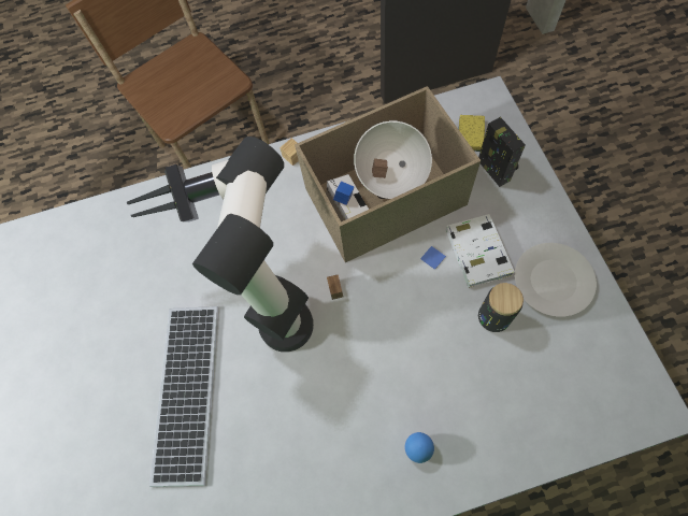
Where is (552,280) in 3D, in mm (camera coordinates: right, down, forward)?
(539, 57, 1388)

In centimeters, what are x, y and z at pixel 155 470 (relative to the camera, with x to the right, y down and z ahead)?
(-44.1, 49.6, 125.2)

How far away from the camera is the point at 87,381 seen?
1.364 metres

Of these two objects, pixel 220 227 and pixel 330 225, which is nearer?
pixel 220 227

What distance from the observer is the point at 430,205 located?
1.384 m

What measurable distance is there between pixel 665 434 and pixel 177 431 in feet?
3.735

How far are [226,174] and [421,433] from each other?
717 mm

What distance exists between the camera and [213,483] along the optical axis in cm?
124.9

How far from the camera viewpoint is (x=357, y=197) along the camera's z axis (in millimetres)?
1413

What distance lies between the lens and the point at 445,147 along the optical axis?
56.62 inches

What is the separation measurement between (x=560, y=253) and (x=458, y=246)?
267mm

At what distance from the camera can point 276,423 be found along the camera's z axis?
4.244ft

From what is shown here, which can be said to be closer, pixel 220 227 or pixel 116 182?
pixel 220 227

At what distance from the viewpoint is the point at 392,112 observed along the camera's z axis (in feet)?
4.613

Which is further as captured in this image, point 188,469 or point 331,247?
point 331,247

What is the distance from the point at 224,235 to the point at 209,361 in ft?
1.617

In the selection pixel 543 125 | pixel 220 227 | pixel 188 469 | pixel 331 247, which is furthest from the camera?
pixel 543 125

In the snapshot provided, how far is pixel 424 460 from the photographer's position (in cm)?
119.4

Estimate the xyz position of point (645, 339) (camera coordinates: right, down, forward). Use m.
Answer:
(0.741, 0.200, 1.317)

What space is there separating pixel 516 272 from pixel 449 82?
62.73 inches

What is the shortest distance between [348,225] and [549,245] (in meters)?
0.554

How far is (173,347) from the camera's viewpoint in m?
1.367

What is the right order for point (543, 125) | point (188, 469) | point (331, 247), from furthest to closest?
point (543, 125) > point (331, 247) > point (188, 469)
